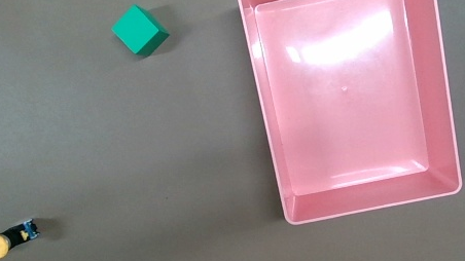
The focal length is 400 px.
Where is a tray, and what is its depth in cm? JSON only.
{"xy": [344, 34], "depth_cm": 59.4}
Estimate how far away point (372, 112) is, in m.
0.614
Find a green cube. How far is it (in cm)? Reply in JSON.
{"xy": [138, 29], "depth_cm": 55.2}
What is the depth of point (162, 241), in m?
0.665
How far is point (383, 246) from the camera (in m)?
0.655
